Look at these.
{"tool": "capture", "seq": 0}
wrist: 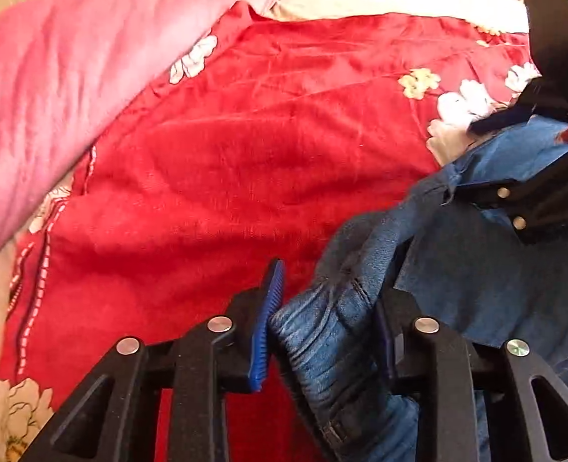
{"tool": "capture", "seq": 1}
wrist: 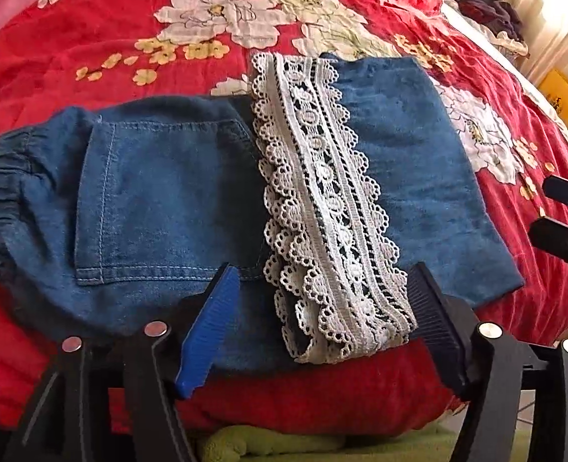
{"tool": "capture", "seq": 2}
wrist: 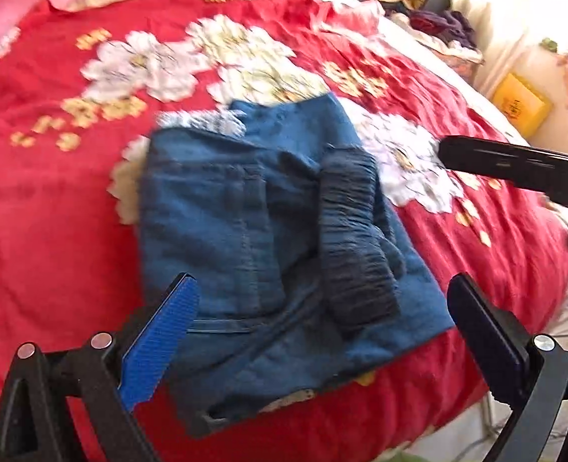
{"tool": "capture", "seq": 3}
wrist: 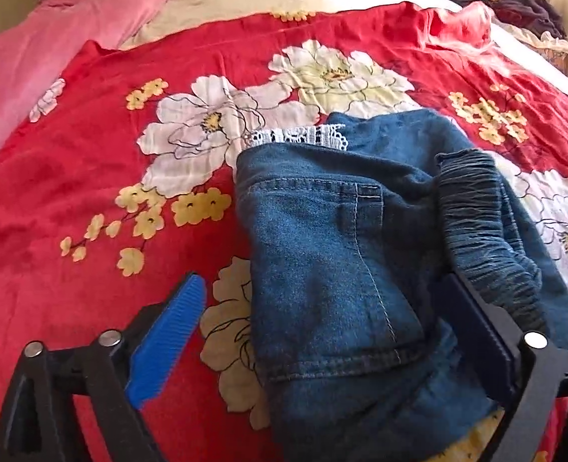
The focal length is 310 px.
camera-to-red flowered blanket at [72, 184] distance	9.2 inches
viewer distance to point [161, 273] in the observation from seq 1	5.3 inches
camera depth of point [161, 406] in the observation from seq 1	2.2 inches
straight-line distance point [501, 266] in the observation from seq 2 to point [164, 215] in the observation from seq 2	11.3 inches
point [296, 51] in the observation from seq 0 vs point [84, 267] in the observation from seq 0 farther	point [296, 51] in the observation from seq 0
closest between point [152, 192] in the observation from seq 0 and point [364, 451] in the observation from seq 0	point [364, 451] in the observation from seq 0
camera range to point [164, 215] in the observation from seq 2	6.4 inches
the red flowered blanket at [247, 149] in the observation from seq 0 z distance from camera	7.9 inches
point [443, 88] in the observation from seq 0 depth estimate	8.6 inches
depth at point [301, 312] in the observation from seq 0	3.9 inches
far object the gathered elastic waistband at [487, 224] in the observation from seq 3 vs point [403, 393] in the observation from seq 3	the gathered elastic waistband at [487, 224] in the observation from seq 3
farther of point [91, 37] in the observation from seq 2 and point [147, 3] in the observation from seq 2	point [147, 3] in the observation from seq 2
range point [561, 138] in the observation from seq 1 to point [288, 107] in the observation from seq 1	17.6 inches
